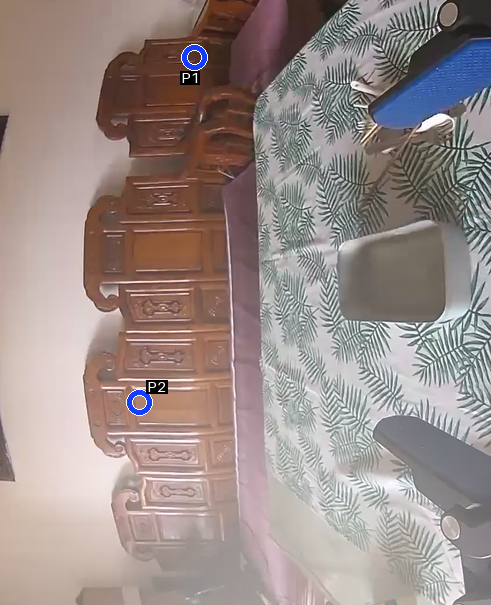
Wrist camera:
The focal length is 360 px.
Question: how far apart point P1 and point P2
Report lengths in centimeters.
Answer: 173 centimeters

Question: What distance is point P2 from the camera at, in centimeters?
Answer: 156 centimeters

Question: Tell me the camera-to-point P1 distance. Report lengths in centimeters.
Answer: 151 centimeters

